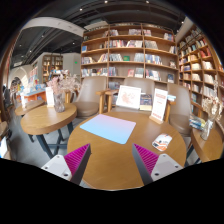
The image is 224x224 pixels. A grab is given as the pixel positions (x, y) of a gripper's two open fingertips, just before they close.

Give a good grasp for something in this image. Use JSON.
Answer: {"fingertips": [[155, 138], [170, 146]]}

